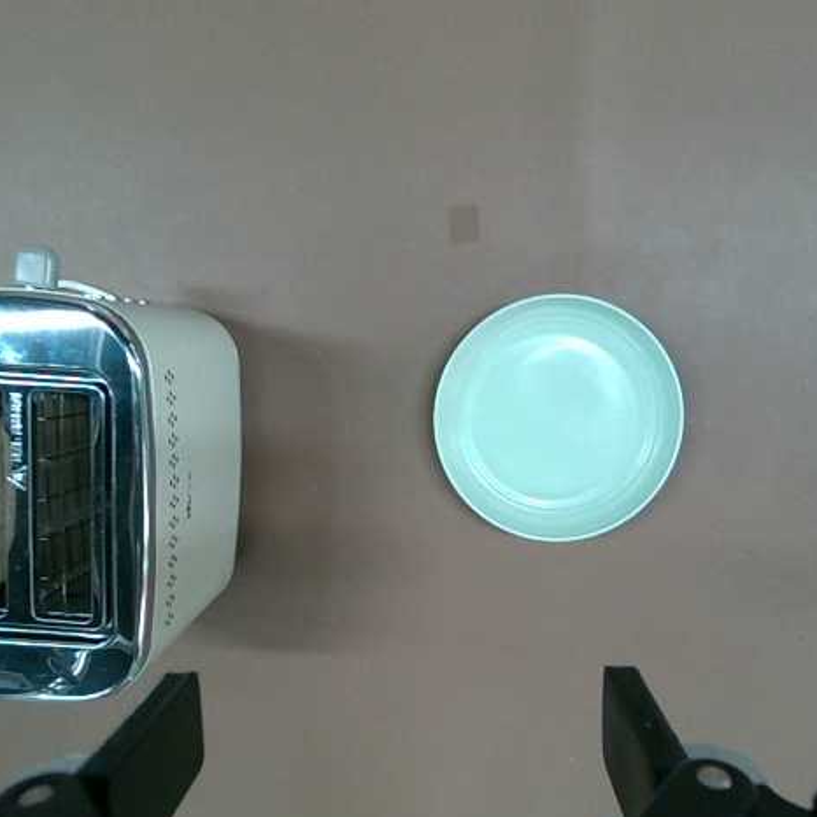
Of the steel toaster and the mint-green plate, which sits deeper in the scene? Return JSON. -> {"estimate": "mint-green plate"}
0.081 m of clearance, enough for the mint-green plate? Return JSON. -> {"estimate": false}
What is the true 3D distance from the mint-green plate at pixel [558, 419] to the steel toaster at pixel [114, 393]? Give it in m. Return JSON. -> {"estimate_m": 0.328}
